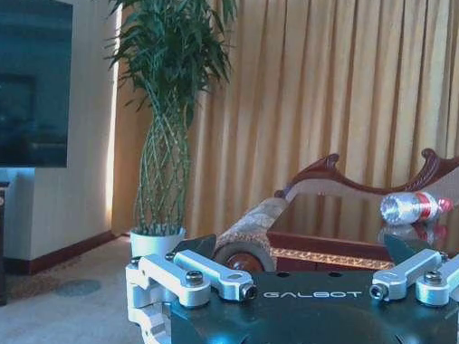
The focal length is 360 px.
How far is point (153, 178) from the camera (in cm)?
213.4
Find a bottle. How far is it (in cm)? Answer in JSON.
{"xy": [401, 208], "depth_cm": 70.0}
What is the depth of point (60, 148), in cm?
203.9
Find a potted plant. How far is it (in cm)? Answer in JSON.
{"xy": [171, 50], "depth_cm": 199.9}
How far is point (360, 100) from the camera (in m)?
2.633
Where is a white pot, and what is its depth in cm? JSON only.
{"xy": [143, 244], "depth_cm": 204.9}
